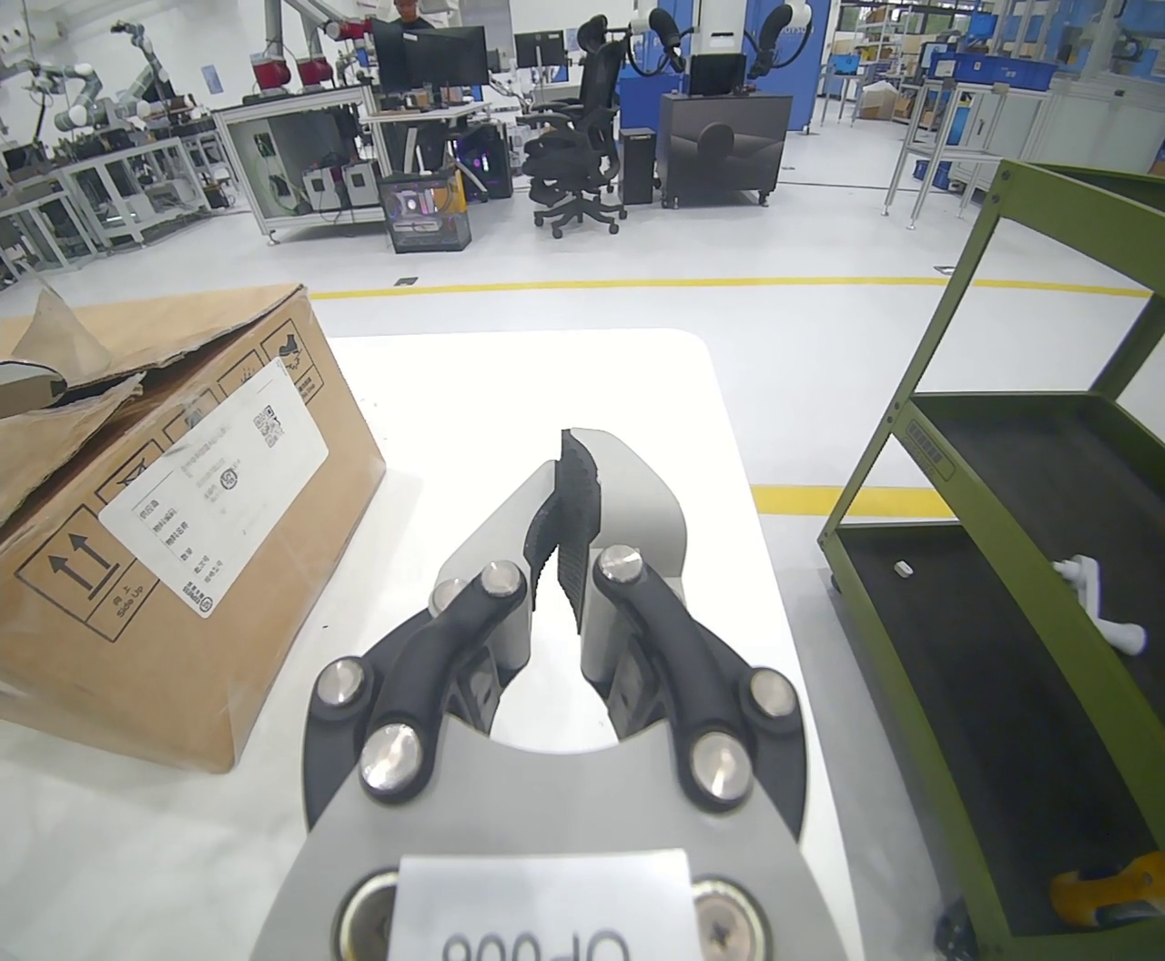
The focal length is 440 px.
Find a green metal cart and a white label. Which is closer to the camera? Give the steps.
Green metal cart: pixel (977, 682), depth ≈ 63.6 cm
White label: pixel (200, 511), depth ≈ 20.6 cm
Depths: 20.6 < 63.6
Answer: white label
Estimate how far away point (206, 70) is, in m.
4.045
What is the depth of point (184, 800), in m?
0.207
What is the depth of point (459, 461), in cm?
38.7
